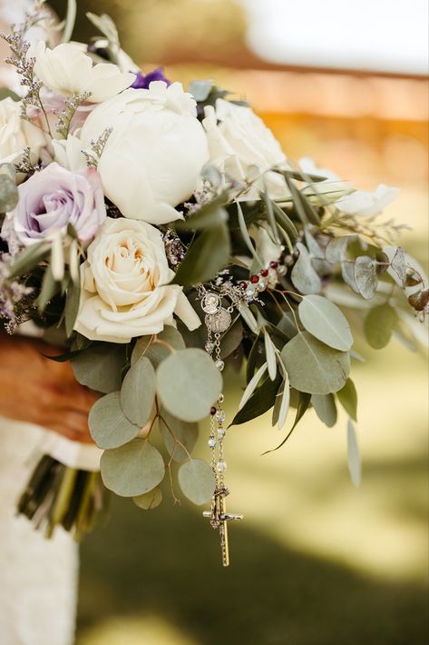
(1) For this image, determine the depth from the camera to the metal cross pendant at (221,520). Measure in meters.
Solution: 0.654 m
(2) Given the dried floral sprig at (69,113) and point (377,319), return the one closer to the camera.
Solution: the dried floral sprig at (69,113)
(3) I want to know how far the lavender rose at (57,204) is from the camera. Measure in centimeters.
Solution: 58.2 cm
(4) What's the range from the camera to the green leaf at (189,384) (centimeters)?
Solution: 54.5 cm
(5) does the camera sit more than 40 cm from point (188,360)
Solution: yep
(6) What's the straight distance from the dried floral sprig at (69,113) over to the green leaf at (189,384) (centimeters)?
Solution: 19.7 cm
